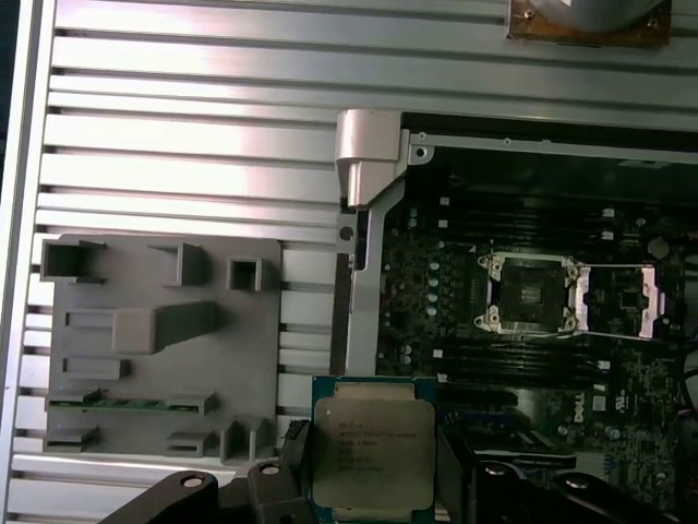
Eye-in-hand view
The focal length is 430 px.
> Of the two, the motherboard socket @ (529,293) and the cpu @ (373,438), which is closest to the camera?
the cpu
> What's the depth to the point at (354,76)?
424 millimetres
> What distance is there between the cpu @ (373,438) and the motherboard socket @ (529,293)?
292 millimetres
